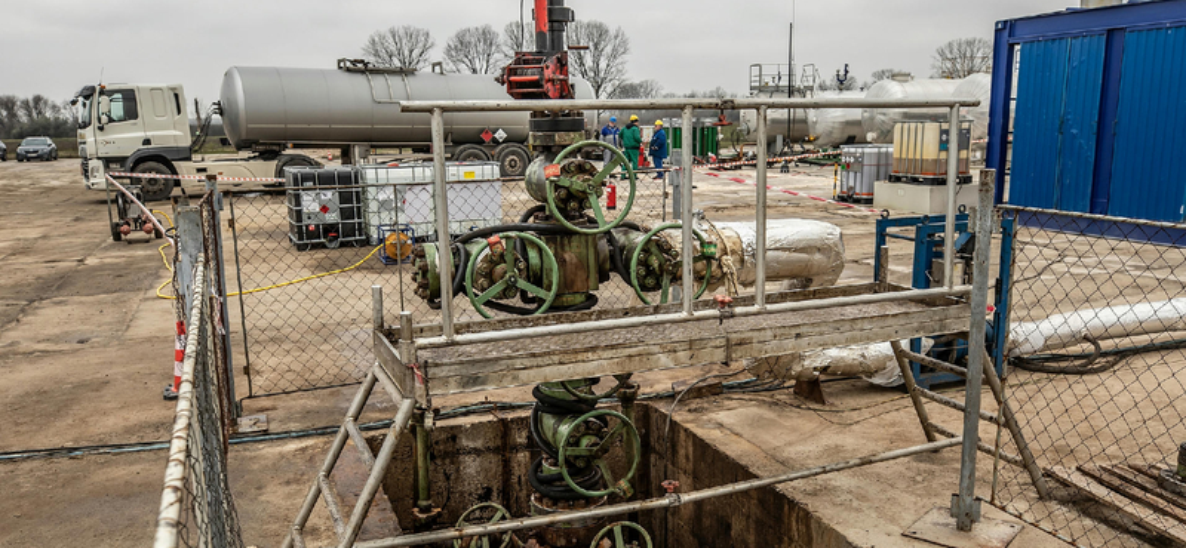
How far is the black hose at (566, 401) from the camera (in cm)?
466.8
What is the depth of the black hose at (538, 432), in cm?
480.1
